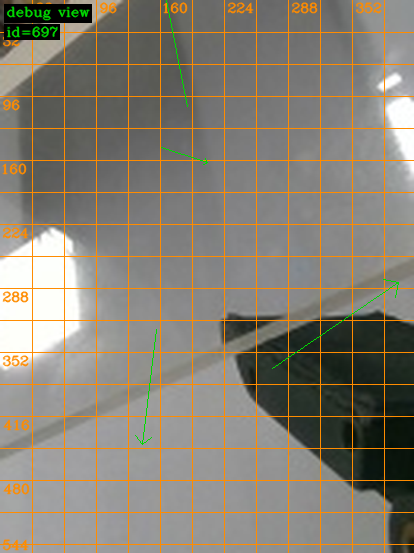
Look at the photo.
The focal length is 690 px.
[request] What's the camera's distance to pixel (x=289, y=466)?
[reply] around 15.5 cm
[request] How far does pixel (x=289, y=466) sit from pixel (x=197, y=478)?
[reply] around 2.5 cm
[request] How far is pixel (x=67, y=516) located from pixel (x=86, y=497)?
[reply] around 0.8 cm
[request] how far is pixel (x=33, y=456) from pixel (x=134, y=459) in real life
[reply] around 3.9 cm
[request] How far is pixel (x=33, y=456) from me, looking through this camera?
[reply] around 20.6 cm
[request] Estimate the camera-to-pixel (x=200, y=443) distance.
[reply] around 17.1 cm
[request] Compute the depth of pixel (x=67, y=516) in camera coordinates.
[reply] around 19.1 cm
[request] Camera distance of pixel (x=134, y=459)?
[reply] around 18.3 cm
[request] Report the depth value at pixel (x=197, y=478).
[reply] around 16.9 cm
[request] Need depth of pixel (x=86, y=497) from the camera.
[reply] around 18.9 cm
